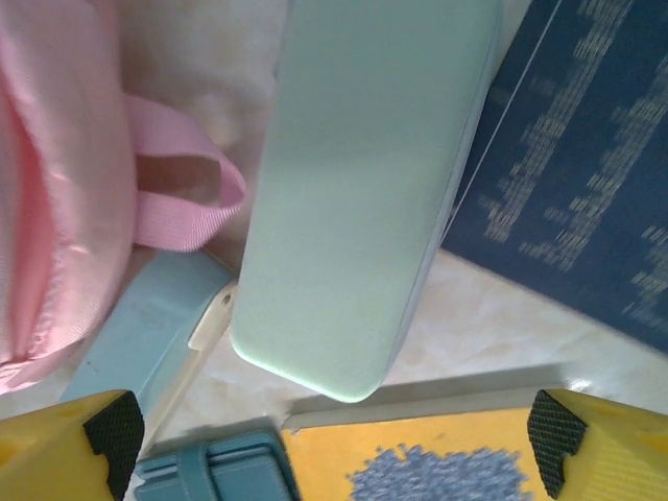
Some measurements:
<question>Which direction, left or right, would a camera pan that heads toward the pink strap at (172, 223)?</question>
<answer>left</answer>
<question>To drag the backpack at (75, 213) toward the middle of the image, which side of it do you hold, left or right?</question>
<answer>right</answer>
